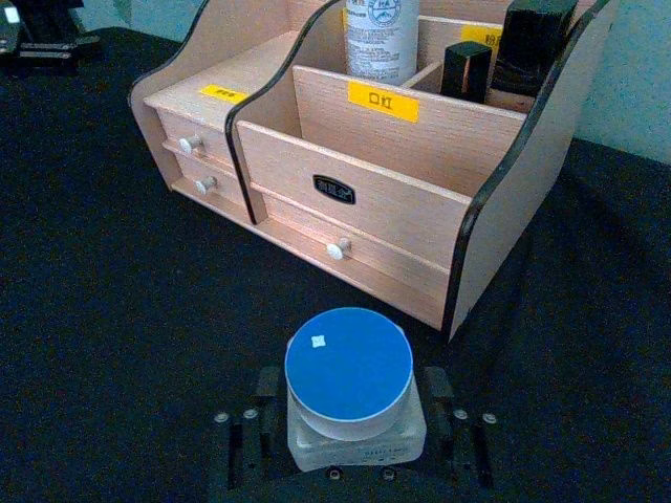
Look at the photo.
Question: Please tell me the depth of pixel (309, 175) as seen from the camera. Round it. Answer in a sentence.
Answer: I'd say 25cm.

Question: What is the distance between the camera and pixel (246, 188)? Round it. Answer in a sentence.
Answer: I'd say 29cm.

Question: How far is pixel (482, 302) from where the picture was taken? Round it. Tell me briefly.
Answer: Approximately 26cm.

Question: Report the point-to-point distance between pixel (309, 175) and pixel (482, 302). Round it. Tell me briefly.
Answer: Roughly 13cm.

Question: Please report the distance between the lens and pixel (428, 213). Round it. Tell me briefly.
Answer: Somewhere near 20cm.

Question: What's the extra depth of pixel (318, 200) beyond pixel (543, 35)? Round it. Tell me briefly.
Answer: Roughly 6cm farther from the camera.

Question: Looking at this photo, what's the depth of pixel (410, 200)? Round it. Answer in a sentence.
Answer: That's 21cm.

Question: How far does pixel (246, 188) sit from pixel (318, 200)? Round it. Answer in a sentence.
Answer: The distance is about 6cm.

